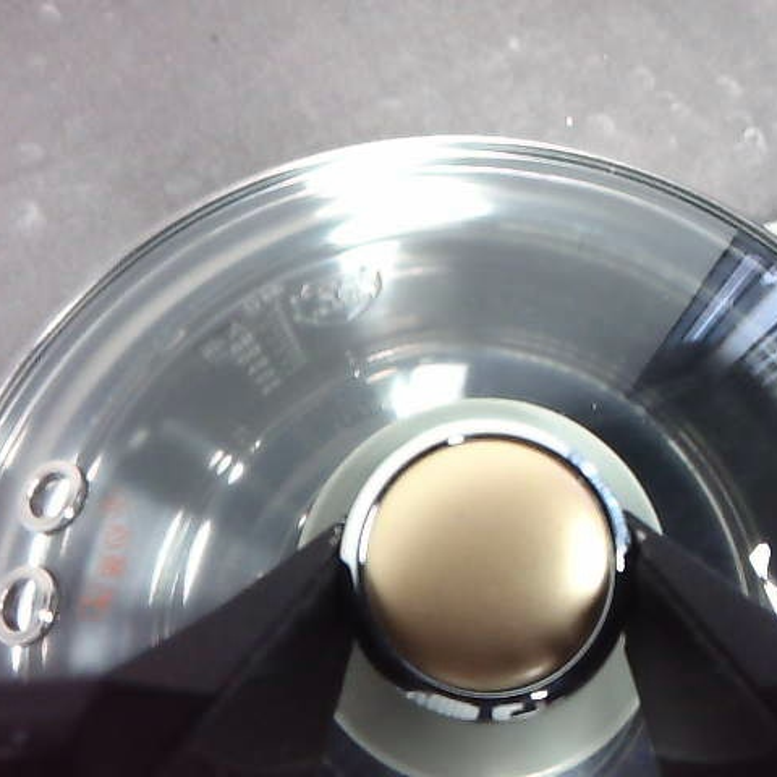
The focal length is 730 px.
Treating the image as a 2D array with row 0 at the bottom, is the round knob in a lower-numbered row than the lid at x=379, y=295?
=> yes
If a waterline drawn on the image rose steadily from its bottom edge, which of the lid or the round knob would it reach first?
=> the round knob
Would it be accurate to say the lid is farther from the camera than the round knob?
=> yes
